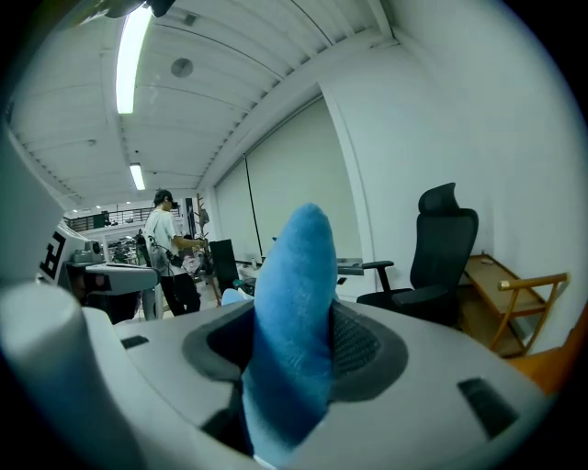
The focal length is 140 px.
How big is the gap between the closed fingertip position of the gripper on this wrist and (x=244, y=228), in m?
2.683

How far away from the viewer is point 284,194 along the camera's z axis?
1.797m

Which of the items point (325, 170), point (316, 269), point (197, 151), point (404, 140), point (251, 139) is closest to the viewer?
point (316, 269)

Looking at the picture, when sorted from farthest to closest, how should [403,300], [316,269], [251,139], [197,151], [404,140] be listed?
[197,151] > [251,139] > [404,140] > [403,300] > [316,269]

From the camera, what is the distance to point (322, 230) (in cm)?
9.4

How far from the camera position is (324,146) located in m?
1.323

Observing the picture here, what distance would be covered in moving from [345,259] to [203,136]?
286.4 centimetres

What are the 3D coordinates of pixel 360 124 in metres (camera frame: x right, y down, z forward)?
(0.562, -0.916, 0.915)

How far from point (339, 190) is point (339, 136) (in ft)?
1.681

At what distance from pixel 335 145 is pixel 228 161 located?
2.069 meters

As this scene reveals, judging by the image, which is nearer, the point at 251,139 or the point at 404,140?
the point at 404,140

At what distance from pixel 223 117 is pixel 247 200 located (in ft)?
4.678

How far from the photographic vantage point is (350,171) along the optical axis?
1.064m

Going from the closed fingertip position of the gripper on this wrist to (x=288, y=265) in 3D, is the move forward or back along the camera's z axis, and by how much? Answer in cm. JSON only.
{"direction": "back", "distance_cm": 2.1}

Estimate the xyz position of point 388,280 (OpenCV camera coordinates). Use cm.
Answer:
(72.0, 35.6, 90.5)

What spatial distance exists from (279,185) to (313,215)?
185.4 cm

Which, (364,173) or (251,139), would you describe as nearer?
(364,173)

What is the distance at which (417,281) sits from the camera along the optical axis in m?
0.724

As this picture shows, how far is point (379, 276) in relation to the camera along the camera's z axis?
3.003 ft

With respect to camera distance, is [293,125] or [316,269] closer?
[316,269]

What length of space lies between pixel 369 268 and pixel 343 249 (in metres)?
0.490

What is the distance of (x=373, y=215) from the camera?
1.008 meters

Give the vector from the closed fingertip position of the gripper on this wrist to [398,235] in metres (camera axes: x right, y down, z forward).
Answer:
(0.795, -0.040, 0.791)

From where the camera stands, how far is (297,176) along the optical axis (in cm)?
161.9

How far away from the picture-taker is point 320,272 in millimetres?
84

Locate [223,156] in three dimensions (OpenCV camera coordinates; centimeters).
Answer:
(-135.8, -150.8, 233.5)

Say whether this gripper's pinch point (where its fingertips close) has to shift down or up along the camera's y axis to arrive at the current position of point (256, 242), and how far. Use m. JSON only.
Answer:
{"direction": "down", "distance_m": 0.109}
